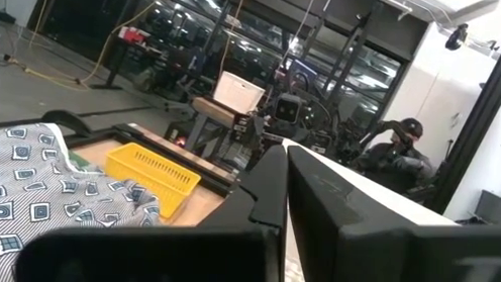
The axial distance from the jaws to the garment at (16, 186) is 131 mm.
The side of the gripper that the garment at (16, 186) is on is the left.
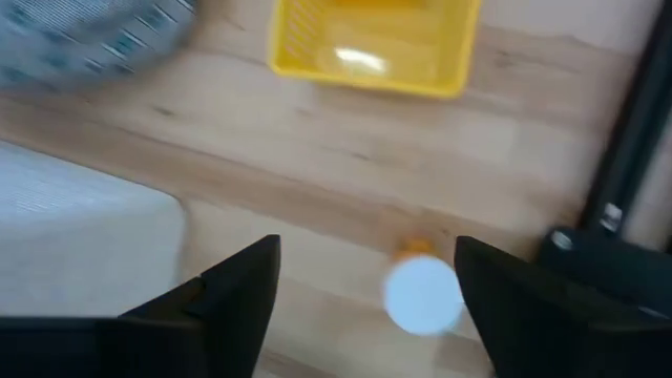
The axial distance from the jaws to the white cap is 65 mm.
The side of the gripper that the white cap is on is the right.
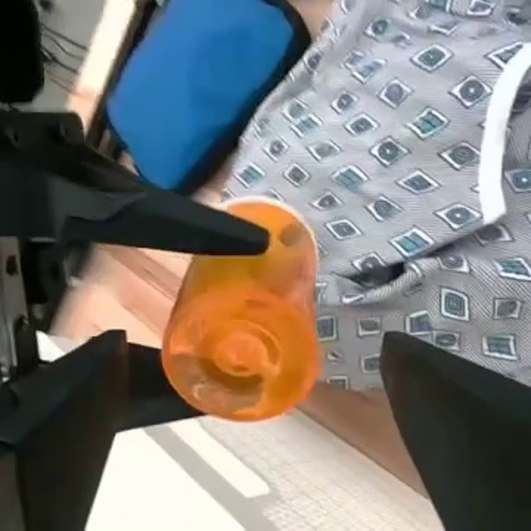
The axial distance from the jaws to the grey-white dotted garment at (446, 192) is 186 mm.
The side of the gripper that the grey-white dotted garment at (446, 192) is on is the right.
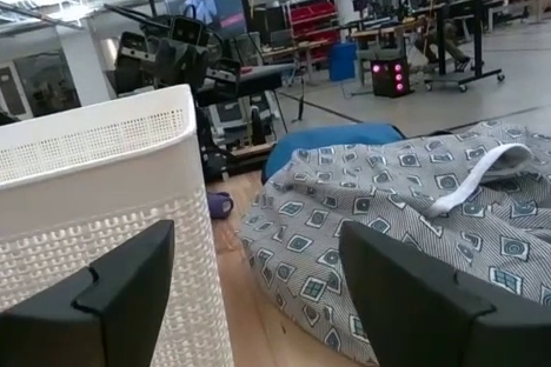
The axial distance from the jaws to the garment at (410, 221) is 161 mm.
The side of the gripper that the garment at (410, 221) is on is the right.
